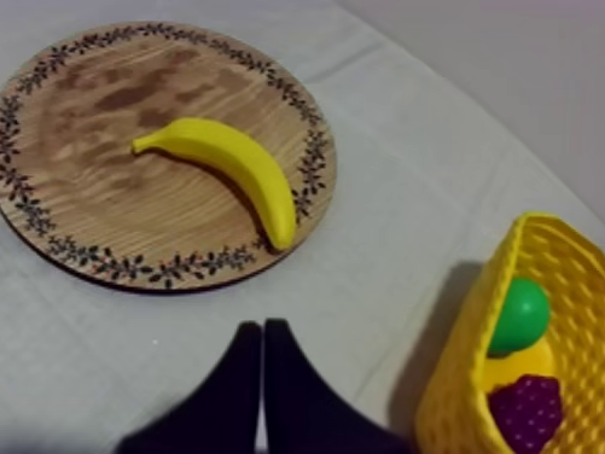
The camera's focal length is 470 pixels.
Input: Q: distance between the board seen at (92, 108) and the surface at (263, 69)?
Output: Around 6.9 inches, point to point.
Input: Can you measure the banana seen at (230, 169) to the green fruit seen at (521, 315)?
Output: About 10.1 inches, straight-line.
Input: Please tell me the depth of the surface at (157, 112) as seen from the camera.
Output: Maybe 15.2 inches.
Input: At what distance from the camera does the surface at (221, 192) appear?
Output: About 14.3 inches.
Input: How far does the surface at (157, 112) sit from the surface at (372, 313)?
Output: It's about 9.7 inches.
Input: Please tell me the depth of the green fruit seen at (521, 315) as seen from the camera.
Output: The camera is 13.4 inches from the green fruit seen at (521, 315).
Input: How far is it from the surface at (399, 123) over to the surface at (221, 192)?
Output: They're about 9.1 inches apart.
